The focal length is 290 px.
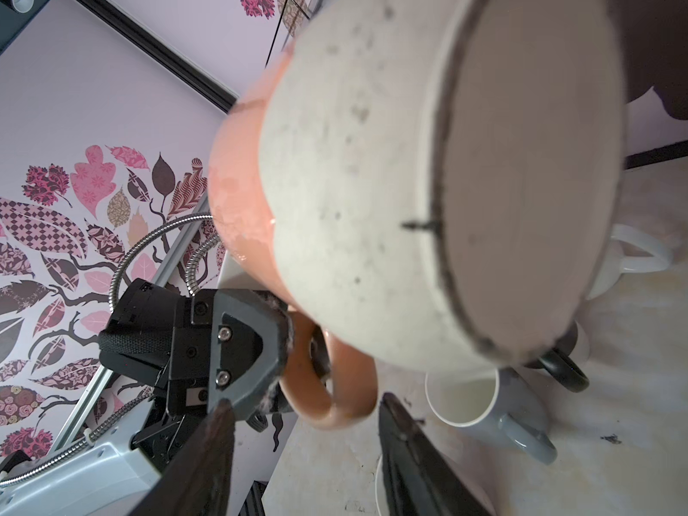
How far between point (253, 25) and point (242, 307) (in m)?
0.557

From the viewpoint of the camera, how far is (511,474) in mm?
337

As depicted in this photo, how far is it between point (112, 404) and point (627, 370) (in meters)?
0.847

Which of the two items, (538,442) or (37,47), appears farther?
(37,47)

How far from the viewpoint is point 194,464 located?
0.209 feet

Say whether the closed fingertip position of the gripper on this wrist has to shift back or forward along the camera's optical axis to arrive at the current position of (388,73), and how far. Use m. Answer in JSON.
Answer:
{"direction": "back", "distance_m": 0.052}

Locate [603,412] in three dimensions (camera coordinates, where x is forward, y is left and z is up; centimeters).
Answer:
(30.9, -23.5, -13.2)

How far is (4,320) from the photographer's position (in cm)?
49.7

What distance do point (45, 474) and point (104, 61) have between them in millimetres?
744

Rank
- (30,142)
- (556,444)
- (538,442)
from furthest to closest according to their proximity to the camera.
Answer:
(30,142) → (556,444) → (538,442)

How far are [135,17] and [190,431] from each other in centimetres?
82.4

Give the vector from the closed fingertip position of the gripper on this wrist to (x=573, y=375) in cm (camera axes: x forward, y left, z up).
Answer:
(17.7, -20.1, -4.4)

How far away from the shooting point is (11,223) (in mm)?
501

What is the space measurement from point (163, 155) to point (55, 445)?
61.3 centimetres

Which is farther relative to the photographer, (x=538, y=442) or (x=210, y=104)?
(x=210, y=104)

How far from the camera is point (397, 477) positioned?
8.3cm

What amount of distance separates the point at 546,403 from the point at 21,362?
88.6cm

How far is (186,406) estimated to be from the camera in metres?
0.159

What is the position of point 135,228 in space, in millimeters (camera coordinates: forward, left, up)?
(606, 484, 63)

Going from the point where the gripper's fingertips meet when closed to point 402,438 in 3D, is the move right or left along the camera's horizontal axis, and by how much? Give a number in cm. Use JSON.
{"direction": "right", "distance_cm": 2.9}

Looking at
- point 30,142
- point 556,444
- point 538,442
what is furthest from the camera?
point 30,142

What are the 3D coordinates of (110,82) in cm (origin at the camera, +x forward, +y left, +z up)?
(57.9, 53.6, 37.9)

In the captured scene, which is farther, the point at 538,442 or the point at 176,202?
the point at 176,202

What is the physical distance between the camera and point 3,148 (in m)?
0.492

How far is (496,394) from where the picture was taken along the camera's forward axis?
27.8 cm

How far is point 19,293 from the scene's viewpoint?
508 mm

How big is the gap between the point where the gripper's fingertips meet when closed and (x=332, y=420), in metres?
0.011
